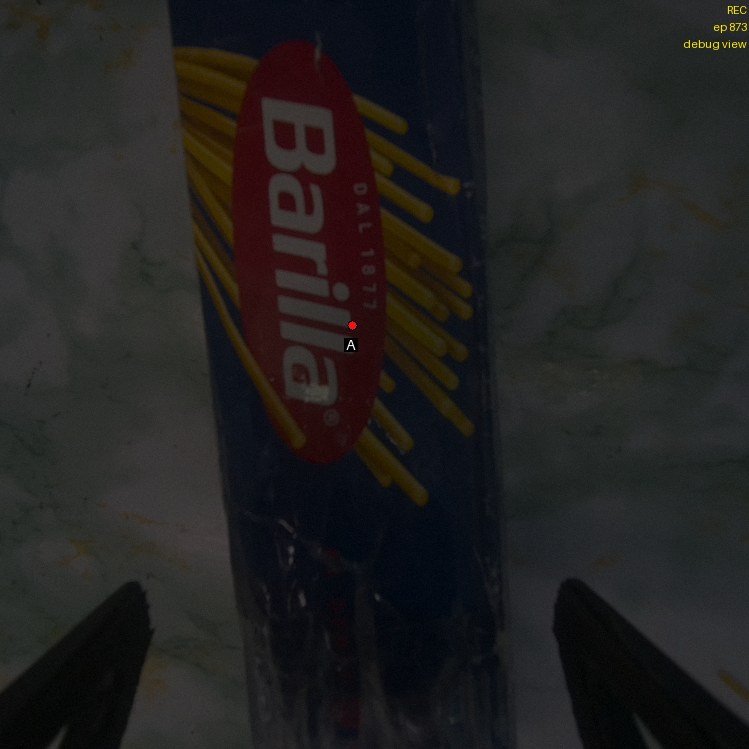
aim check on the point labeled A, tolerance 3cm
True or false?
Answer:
False.
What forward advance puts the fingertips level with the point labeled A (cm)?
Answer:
2.1
